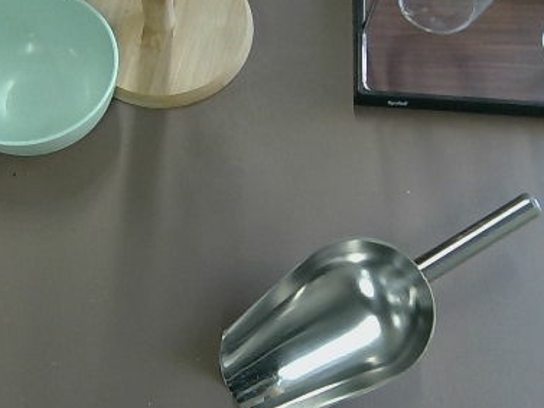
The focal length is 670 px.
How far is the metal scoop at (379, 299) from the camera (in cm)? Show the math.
True size ~ 24.3 cm
Edges: (229, 390), (537, 205)
Apparent size = sqrt((537 - 229)**2 + (390 - 205)**2) = 359 px
Distance = focal length * true size / apparent size = 670 * 24.3 / 359 = 45.4 cm
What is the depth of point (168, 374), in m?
0.459
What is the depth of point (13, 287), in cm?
47.7
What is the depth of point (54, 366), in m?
0.459
